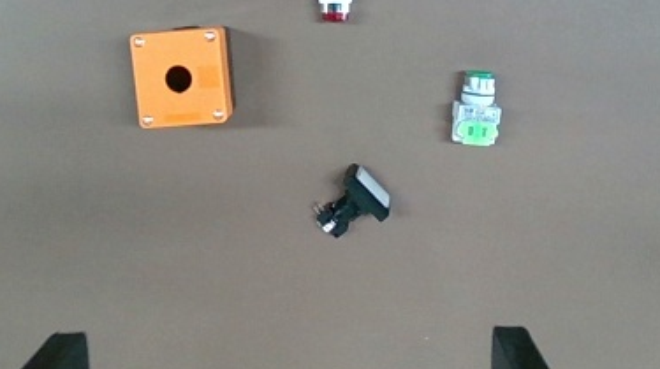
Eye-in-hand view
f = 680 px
The axial distance from the jaws to the orange box @ (x=182, y=67) is 394 mm.
I need to move sideways to line up with the orange box @ (x=182, y=67), and the move is 117 mm left.
For the jaws to point directly at the orange box @ (x=182, y=67), the camera frame direction is up.
